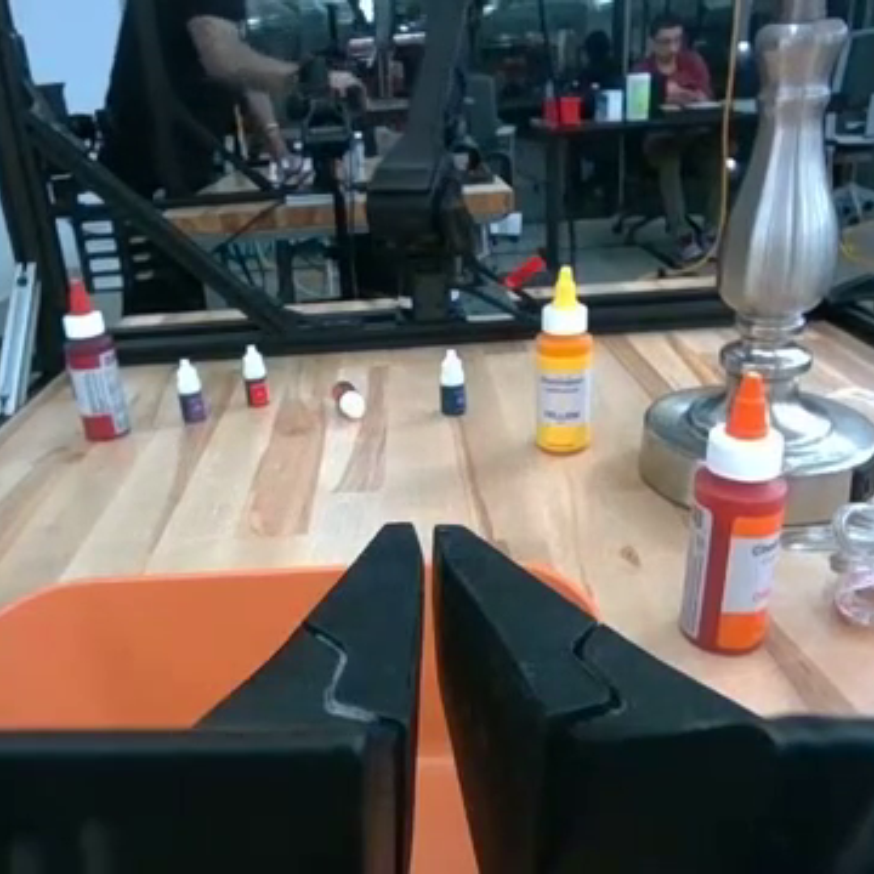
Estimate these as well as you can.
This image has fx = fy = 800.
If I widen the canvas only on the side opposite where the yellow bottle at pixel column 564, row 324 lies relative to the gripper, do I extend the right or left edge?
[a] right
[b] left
b
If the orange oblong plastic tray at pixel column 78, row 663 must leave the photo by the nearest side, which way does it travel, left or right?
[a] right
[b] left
b
